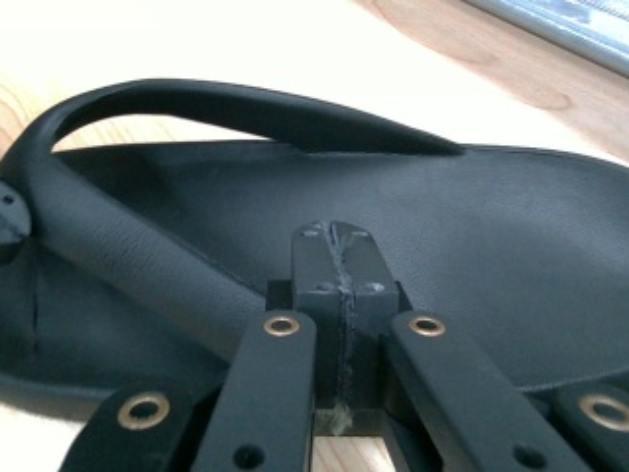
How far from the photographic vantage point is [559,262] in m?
0.14

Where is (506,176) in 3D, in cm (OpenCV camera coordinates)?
(7.1, -2.2, 16.3)

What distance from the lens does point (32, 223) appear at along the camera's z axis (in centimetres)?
12.2

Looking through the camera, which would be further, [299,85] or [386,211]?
[299,85]

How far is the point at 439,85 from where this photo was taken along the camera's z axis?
8.05 inches

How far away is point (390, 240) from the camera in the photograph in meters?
0.15

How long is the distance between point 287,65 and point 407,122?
7.7 cm

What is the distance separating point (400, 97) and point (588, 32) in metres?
0.09

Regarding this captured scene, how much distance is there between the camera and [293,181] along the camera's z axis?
0.17 m

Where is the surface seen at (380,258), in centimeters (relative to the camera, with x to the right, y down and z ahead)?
(1.4, 0.5, 8.9)

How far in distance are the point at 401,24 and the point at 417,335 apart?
0.687 ft

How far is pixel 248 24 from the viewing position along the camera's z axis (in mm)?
255

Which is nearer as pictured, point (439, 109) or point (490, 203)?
point (490, 203)

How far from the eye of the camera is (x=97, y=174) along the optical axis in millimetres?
179

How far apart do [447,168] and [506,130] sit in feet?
0.13

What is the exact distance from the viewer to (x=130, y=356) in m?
0.15

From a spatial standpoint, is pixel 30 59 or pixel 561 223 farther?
pixel 30 59
